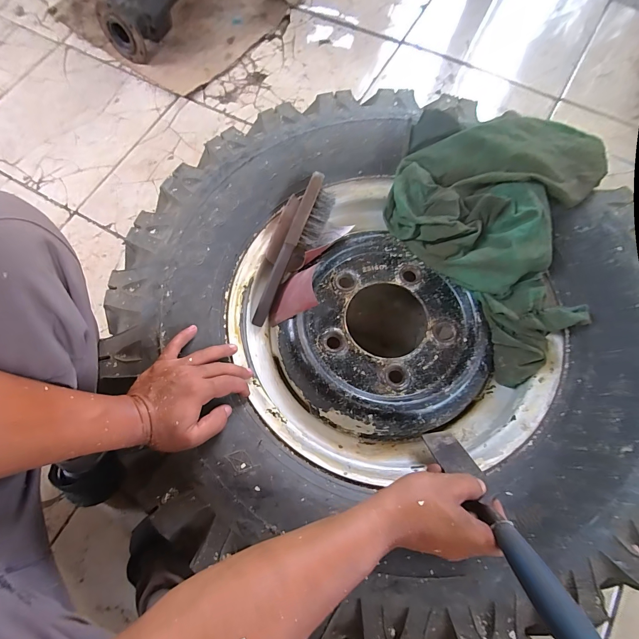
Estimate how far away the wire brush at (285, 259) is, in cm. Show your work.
Opposite edges: (323, 180), (252, 323)
Actual size across the line of sight ≈ 23.2 cm
Size in pixels = sqrt((323 - 252)^2 + (323 - 180)^2) = 160 px
Focal length ≈ 330 px
Depth = focal length * actual size / size in pixels = 330 * 23.2 / 160 = 47.9 cm
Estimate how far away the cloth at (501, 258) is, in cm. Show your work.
Opposite edges: (508, 113), (508, 387)
Actual size across the line of sight ≈ 37.8 cm
Size in pixels = 387 - 113 = 274 px
Depth = focal length * actual size / size in pixels = 330 * 37.8 / 274 = 45.5 cm
